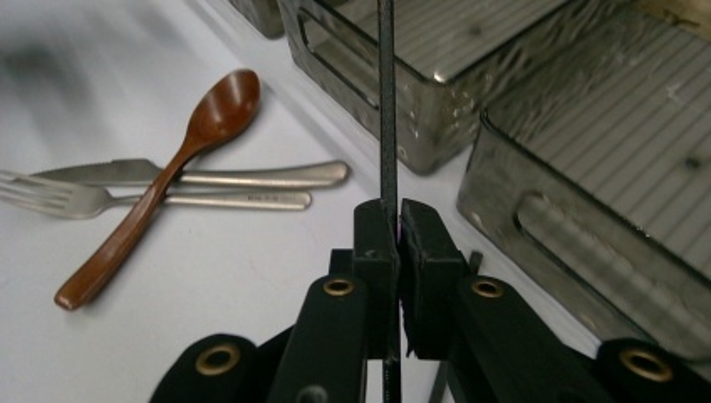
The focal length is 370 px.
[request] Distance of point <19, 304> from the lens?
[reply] Around 205 mm.
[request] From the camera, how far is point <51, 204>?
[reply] 234 mm.
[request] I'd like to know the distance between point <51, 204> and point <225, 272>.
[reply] Around 133 mm.
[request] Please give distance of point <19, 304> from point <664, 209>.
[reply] I'd say 367 mm.
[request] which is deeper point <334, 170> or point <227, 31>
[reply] It's point <227, 31>.
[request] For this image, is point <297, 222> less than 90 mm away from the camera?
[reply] no
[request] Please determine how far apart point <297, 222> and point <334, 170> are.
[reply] The distance is about 39 mm.
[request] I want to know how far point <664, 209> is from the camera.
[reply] It's about 203 mm away.
